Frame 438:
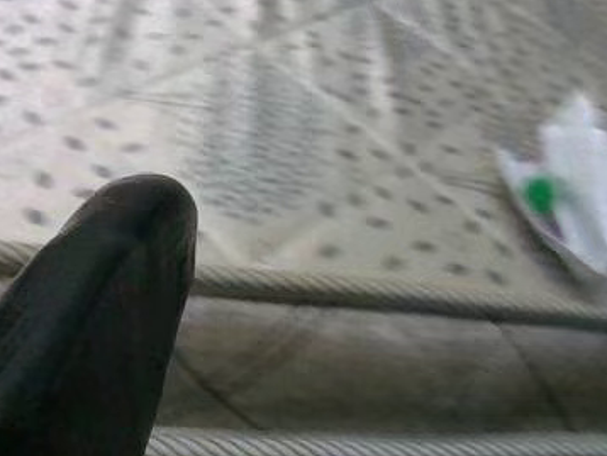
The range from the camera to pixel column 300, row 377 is 11 inches.
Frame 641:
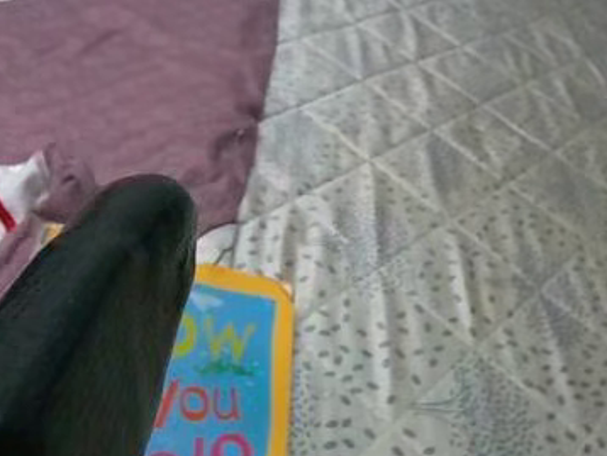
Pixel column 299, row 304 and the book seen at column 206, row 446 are 6 inches apart.
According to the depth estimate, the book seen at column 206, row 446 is 16 inches from the camera.
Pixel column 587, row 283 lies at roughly 24 inches from the camera.
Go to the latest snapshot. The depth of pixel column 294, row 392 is 19 inches.
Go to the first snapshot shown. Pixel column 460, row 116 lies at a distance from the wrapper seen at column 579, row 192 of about 3 inches.
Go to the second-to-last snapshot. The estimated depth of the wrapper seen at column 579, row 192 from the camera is 12 inches.
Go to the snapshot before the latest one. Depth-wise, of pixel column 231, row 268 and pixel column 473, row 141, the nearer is pixel column 231, row 268.
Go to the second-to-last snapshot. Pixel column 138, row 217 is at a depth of 3 inches.
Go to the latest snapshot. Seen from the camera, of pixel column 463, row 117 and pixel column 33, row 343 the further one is pixel column 463, row 117.
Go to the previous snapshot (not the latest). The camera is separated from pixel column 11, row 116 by 11 inches.
